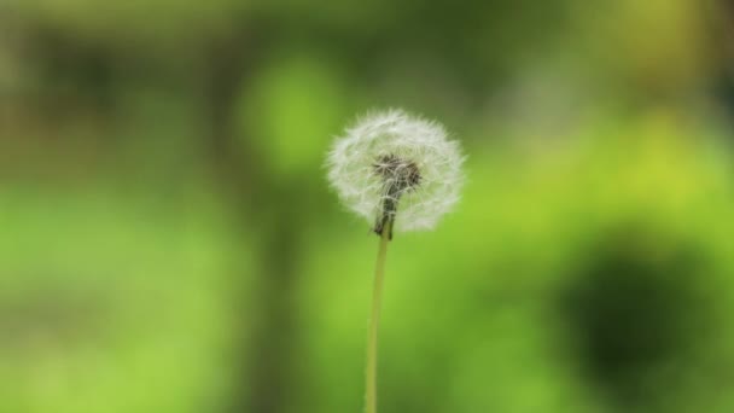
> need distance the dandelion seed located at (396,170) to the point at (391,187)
~0.2 inches
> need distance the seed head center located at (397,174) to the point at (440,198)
~0.8 inches
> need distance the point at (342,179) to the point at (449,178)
~1.4 inches
